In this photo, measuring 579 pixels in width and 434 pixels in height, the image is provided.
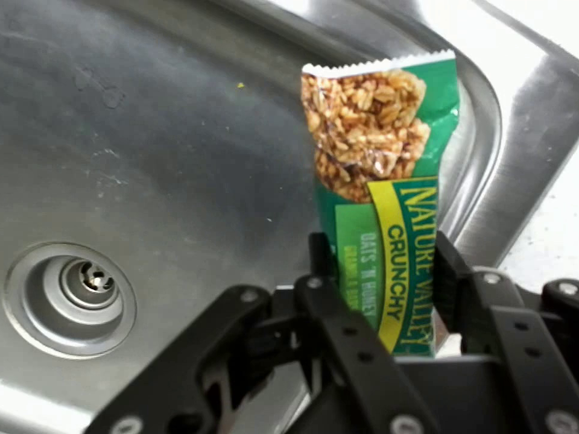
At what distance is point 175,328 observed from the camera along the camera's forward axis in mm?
397

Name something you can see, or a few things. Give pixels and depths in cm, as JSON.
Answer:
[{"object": "sink", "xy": [552, 114], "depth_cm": 19.4}, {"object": "Nature Valley granola bar packet", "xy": [380, 205], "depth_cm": 14.1}]

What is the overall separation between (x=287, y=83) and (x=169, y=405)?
10.54 inches

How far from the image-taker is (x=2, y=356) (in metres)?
0.415

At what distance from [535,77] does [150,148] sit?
26.0 centimetres

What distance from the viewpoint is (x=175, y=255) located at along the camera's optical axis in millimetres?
371

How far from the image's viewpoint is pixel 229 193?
34.9 centimetres

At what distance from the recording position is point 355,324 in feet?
0.329

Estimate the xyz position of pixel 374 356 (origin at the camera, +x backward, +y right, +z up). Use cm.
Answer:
(-8.8, 1.7, -2.8)

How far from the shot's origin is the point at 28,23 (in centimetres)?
30.7

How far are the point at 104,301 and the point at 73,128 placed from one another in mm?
166

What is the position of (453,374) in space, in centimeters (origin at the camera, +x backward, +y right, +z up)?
(-9.0, 3.4, -3.2)

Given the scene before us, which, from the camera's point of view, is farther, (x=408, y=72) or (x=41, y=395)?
(x=41, y=395)

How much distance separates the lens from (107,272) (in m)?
0.382

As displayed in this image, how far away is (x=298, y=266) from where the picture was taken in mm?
365

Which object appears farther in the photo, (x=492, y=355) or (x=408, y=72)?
(x=408, y=72)

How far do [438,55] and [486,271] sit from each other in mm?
66
